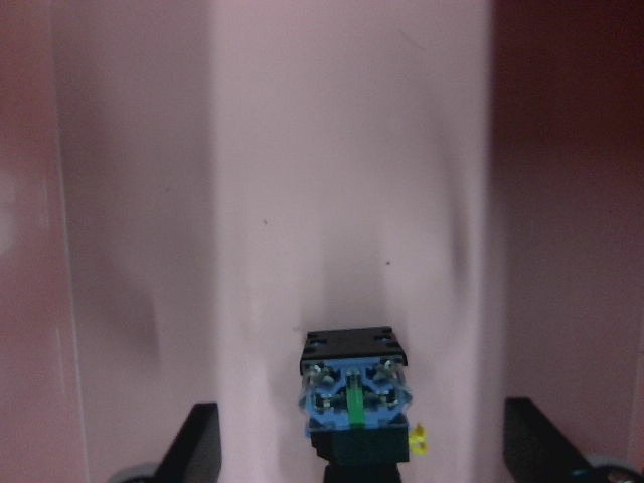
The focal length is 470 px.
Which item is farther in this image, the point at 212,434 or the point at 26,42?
the point at 26,42

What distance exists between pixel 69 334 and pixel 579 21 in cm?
21.5

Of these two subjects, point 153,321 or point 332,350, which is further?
point 153,321

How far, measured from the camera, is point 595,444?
0.180 m

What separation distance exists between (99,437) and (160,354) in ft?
0.142

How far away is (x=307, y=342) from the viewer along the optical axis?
164 millimetres

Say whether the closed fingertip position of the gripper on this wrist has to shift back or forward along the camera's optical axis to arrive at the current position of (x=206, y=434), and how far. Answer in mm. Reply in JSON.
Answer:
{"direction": "back", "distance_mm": 30}

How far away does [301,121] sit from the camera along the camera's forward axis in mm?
166

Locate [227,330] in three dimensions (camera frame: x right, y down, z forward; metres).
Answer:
(-0.036, 0.033, 0.178)

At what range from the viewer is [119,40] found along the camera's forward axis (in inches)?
6.39

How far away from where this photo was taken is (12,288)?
0.583 ft

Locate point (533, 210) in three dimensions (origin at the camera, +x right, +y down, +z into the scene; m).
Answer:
(0.076, -0.012, 0.168)

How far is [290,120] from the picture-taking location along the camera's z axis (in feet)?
0.545

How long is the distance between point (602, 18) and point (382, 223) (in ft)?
0.333

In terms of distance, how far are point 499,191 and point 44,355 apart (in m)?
0.183

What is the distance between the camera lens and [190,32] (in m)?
0.162

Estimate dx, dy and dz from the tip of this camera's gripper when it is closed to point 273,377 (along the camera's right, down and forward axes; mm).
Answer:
(-32, -6, 20)

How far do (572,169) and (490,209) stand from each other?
31mm

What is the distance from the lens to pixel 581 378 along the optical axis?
0.176m

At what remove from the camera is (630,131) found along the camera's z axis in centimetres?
16.3

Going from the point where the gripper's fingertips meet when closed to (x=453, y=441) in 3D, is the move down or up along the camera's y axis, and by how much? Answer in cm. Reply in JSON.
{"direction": "down", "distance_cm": 1.9}

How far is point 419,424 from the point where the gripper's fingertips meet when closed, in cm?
2.7

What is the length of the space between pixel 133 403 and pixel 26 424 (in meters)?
0.046

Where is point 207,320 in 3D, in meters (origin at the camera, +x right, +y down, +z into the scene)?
(-0.044, 0.029, 0.177)
